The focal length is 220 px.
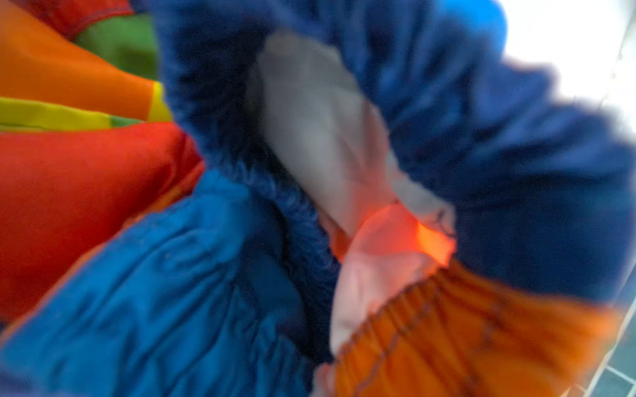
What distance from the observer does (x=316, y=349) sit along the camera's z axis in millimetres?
123

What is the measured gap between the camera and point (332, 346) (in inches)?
3.86

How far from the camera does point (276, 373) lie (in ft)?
0.26

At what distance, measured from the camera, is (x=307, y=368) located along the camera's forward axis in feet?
0.27
